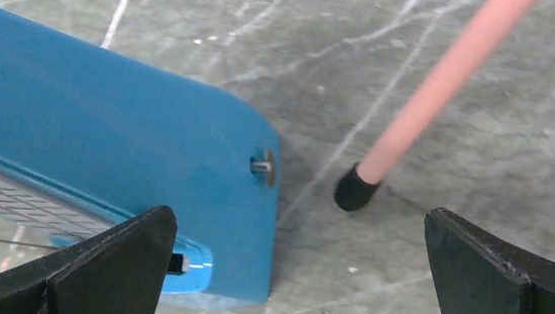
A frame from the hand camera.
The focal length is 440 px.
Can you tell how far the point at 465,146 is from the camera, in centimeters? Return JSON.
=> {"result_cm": 23.4}
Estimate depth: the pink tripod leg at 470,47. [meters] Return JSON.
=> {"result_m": 0.155}
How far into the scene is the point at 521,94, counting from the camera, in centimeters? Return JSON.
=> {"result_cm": 23.3}
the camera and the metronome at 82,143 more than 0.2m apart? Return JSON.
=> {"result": false}
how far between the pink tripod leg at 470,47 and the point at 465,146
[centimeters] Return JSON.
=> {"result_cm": 9.2}
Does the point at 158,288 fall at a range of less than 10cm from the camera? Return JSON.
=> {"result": false}
